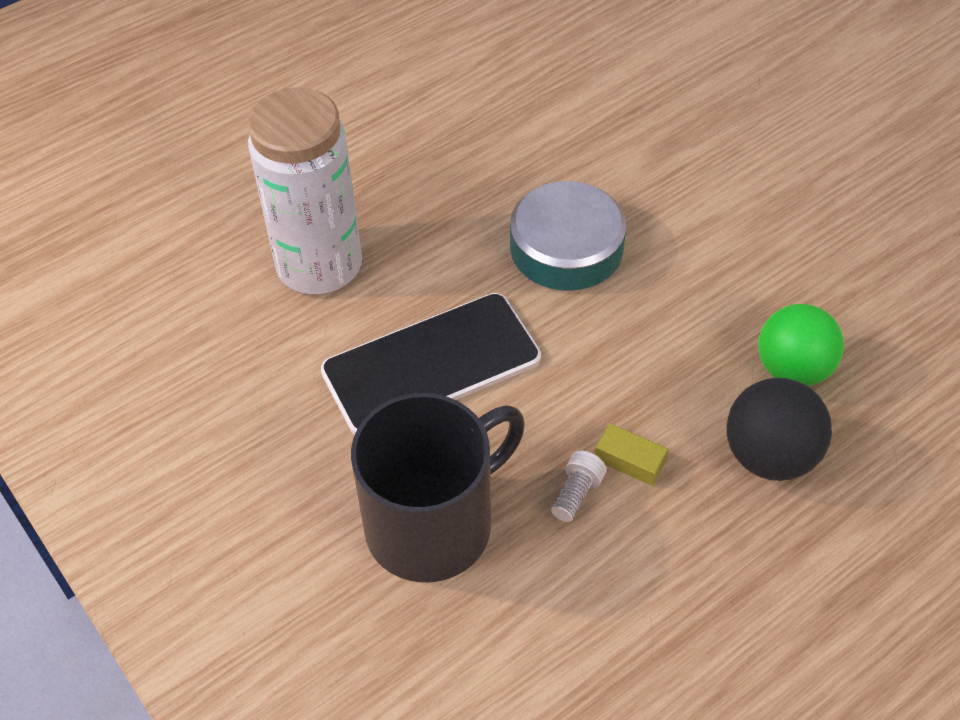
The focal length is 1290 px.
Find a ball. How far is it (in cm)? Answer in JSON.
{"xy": [801, 344], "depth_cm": 85.3}
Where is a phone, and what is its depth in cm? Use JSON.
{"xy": [433, 358], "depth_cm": 90.4}
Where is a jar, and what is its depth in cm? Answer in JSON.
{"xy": [305, 189], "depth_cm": 85.3}
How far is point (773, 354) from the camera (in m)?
0.865
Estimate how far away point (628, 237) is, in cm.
97.8
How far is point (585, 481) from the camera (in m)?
0.832
